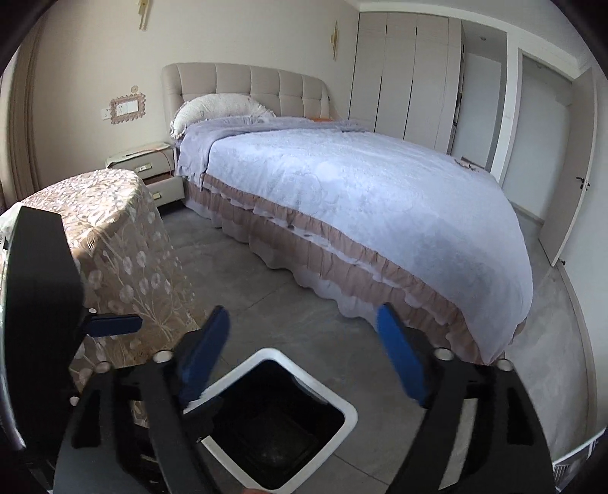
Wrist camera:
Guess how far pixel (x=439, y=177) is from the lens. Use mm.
approx. 745 millimetres
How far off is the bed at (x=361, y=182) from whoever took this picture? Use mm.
approx. 591 millimetres
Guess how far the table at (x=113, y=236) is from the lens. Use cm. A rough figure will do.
approx. 22 centimetres
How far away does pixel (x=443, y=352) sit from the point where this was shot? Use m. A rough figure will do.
approx. 0.07 metres
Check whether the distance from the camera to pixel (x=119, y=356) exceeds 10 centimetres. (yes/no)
yes
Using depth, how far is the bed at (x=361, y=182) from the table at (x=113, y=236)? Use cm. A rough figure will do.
approx. 56 centimetres
